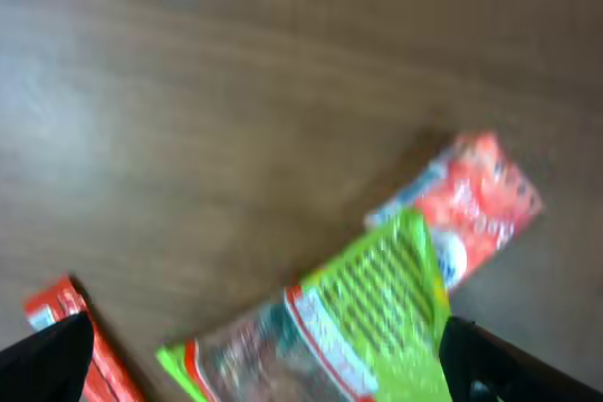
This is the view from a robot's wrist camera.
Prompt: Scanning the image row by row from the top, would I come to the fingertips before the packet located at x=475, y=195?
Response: No.

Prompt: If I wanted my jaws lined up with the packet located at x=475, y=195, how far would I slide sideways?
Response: For the packet located at x=475, y=195: 10.0 centimeters to the right.

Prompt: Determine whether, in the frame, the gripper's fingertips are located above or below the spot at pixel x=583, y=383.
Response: The gripper's fingertips appear above the spot at pixel x=583, y=383 in the frame.

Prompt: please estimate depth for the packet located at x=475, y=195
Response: It's roughly 17.4 centimeters from the lens.

